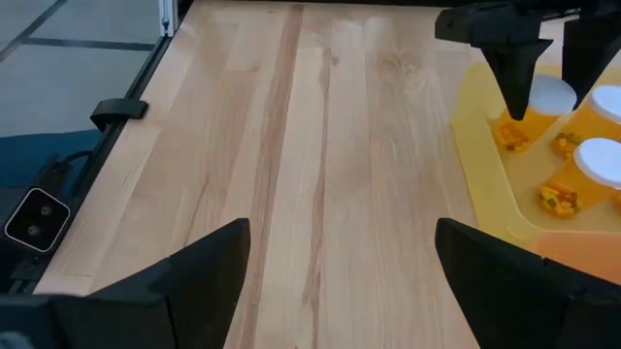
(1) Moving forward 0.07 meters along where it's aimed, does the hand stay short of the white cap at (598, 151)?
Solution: Yes.
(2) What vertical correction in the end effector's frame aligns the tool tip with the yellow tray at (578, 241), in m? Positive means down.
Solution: 0.063
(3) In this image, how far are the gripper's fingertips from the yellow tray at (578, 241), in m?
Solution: 0.207
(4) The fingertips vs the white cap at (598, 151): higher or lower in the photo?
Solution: Lower.
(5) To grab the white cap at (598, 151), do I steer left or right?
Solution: right
